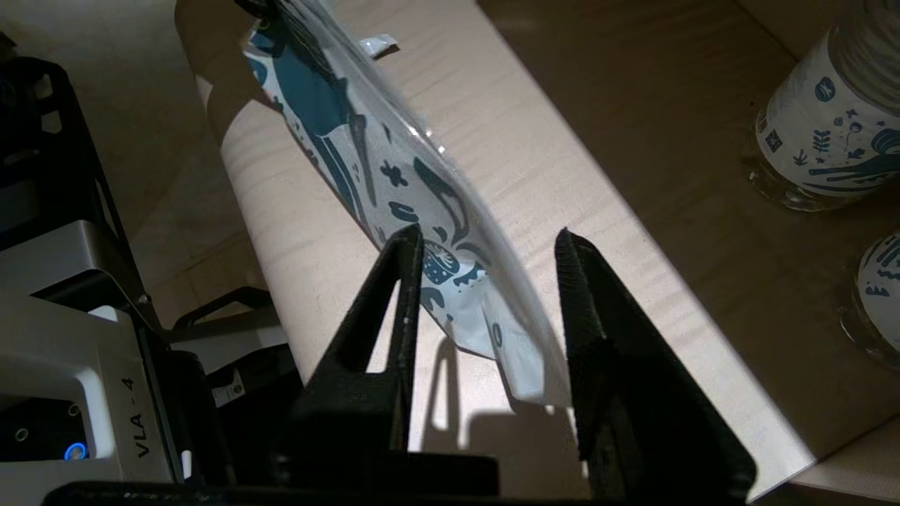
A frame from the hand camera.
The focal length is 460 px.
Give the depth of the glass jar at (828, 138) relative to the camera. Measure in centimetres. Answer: 20.0 cm.
